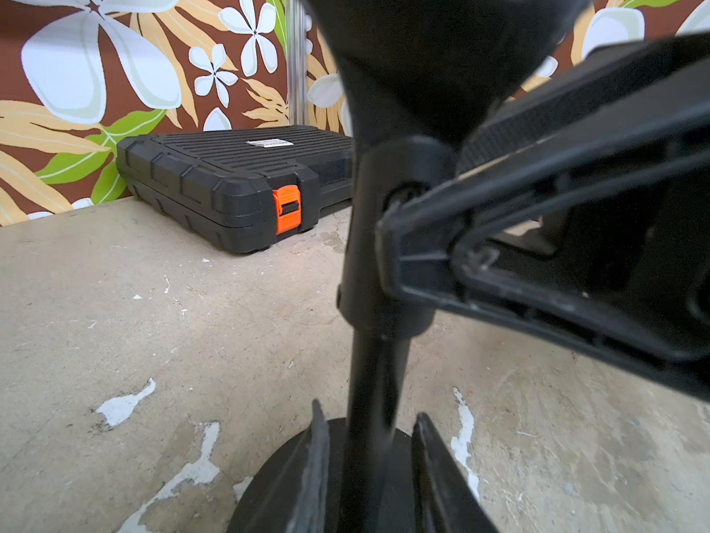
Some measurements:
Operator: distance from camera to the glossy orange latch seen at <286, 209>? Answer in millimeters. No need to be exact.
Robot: Roughly 351mm.
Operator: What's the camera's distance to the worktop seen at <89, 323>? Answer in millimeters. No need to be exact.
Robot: Roughly 249mm.
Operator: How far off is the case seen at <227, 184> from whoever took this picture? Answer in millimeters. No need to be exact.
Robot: Roughly 308mm.
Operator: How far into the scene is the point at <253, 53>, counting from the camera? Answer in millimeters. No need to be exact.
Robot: Roughly 616mm.
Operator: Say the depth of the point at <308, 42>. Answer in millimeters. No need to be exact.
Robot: Roughly 683mm.
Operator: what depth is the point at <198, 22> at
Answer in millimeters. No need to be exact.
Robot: Roughly 512mm.
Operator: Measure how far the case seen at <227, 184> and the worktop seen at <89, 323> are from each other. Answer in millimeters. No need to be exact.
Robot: Roughly 155mm.
